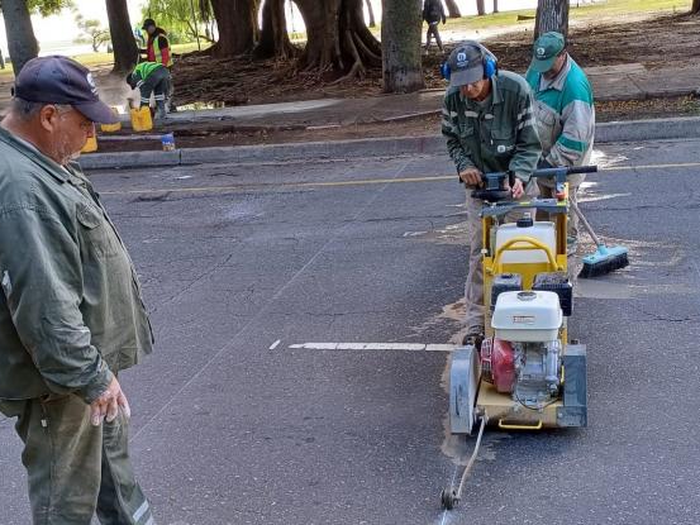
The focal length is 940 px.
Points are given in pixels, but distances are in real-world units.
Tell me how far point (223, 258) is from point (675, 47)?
52.0 ft

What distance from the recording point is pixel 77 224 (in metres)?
2.93

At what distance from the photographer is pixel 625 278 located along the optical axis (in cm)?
700

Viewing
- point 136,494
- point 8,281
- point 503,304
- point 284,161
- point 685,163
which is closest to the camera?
point 8,281

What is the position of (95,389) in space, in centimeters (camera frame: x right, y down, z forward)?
(-79, 39, 291)

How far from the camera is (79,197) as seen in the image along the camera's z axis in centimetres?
299

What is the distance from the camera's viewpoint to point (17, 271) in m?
2.74

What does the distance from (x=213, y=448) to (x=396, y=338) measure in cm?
176

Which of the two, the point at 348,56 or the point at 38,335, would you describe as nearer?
the point at 38,335

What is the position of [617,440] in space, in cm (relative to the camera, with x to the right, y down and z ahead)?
(128, 85, 456)

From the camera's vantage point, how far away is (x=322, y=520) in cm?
405

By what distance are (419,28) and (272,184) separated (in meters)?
6.76

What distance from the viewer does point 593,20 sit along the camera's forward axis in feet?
108

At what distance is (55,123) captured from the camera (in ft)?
9.70

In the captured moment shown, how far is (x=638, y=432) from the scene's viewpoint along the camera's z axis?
4.64m

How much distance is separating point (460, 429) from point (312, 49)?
62.1 ft

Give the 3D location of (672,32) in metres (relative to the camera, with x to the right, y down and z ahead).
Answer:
(8.35, -5.97, 24.76)

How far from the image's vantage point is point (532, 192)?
20.5 feet

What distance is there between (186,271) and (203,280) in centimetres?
38

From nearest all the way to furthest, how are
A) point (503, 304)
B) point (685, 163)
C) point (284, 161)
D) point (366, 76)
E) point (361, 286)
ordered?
1. point (503, 304)
2. point (361, 286)
3. point (685, 163)
4. point (284, 161)
5. point (366, 76)

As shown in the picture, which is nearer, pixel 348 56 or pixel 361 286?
pixel 361 286

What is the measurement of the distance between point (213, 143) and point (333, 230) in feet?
21.5

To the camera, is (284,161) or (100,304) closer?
(100,304)
